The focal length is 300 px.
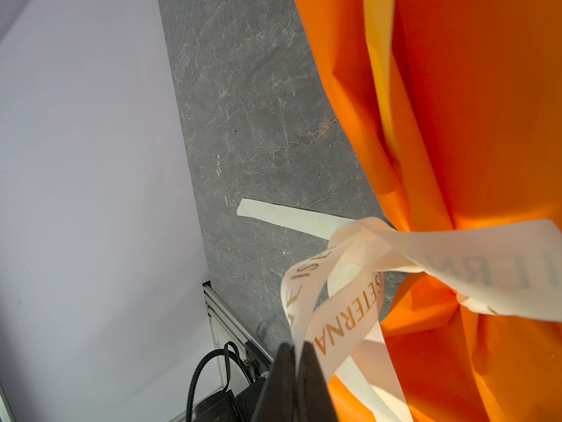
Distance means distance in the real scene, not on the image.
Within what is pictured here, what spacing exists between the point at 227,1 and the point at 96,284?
550 millimetres

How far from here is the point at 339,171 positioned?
0.863ft

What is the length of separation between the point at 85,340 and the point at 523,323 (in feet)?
2.39

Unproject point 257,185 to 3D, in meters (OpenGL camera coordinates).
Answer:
(-0.029, 0.032, -0.393)

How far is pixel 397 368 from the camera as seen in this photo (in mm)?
176

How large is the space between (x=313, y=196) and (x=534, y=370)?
8.25 inches

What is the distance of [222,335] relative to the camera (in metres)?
0.71

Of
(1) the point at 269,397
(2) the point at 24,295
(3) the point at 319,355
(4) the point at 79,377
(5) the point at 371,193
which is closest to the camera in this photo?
(1) the point at 269,397

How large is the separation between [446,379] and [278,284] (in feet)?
0.90

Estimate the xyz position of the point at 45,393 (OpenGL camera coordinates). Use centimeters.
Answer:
(-44.6, -32.2, -61.0)

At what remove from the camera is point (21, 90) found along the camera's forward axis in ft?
1.61

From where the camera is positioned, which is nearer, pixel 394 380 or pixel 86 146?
pixel 394 380

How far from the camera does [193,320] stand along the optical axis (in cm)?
75.1

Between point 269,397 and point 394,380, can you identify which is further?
point 394,380

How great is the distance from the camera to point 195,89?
1.593ft

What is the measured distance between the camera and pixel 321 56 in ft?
0.47

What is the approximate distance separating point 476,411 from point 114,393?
753 millimetres

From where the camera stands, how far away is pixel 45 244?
55.5cm

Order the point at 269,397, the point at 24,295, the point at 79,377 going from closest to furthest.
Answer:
the point at 269,397 → the point at 24,295 → the point at 79,377

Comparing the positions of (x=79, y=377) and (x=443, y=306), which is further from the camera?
(x=79, y=377)

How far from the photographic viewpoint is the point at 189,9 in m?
0.43

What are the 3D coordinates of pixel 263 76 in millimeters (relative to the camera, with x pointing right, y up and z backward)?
(-18, 139, -320)

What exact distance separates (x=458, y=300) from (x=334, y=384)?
9.0 cm
